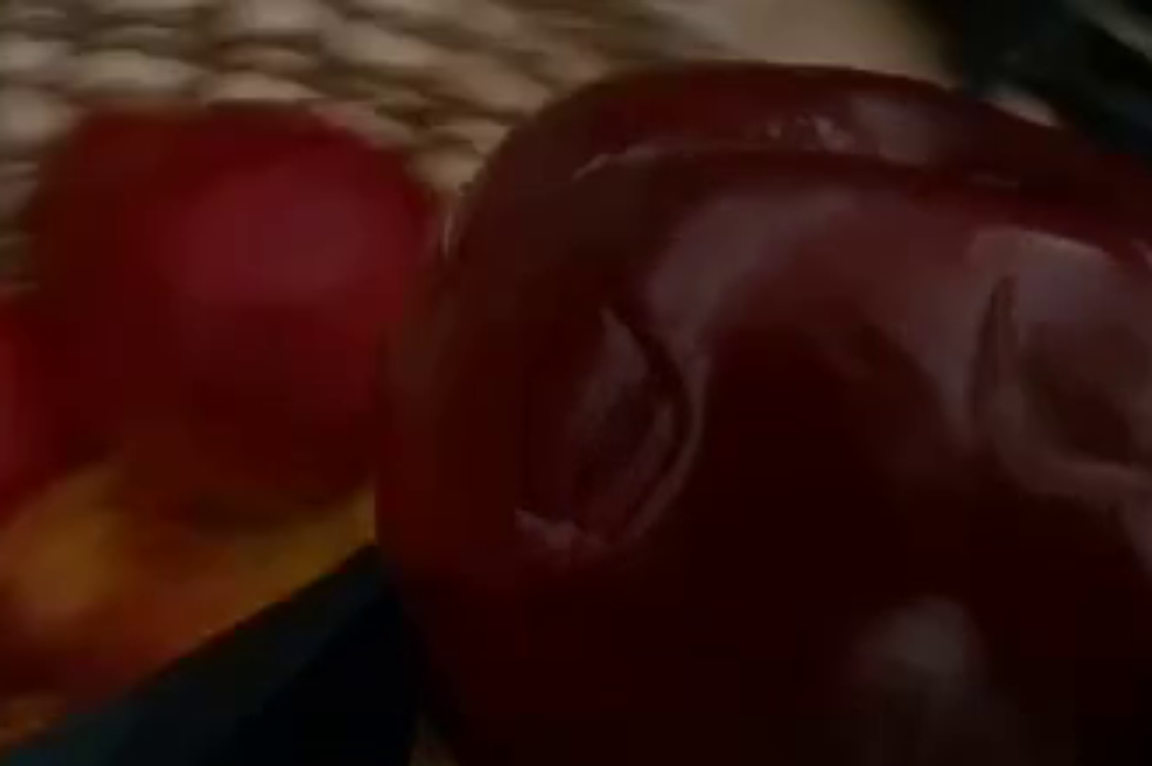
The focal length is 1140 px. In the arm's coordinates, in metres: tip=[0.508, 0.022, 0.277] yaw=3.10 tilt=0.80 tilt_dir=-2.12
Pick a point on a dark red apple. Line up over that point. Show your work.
Dark red apple: pixel (828, 463)
Going straight down, the gripper lands at: (796, 599)
Offset right in the image ≈ -0.016 m (measured parallel to the ground, though from here the point appears right of the landing spot)
Offset up in the image ≈ 0.003 m
Image right, in the arm's axes = (cos(yaw), sin(yaw)) = (cos(3.10), sin(3.10)) = (-0.999, 0.042)
Image up, in the arm's axes = (-sin(yaw), cos(yaw)) = (-0.042, -0.999)
Move = offset right × image right + offset up × image up = -0.016 × (-0.999, 0.042) + 0.003 × (-0.042, -0.999) = (0.016, -0.004) m
New position = tip + move = (0.508, 0.022) + (0.016, -0.004) = (0.524, 0.018) m
Length of the move = √(0.016² + (-0.004)²) = 0.016 m
Lined up to begin with (within 0.02 m)? 0.016 < 0.02, so yes
